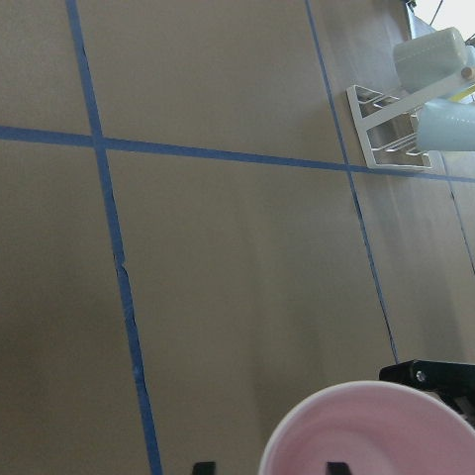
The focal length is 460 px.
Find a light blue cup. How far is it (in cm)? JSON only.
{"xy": [449, 126], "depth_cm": 63.7}
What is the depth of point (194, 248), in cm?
41.8
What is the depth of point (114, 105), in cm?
39.4
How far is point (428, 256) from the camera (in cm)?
78.3
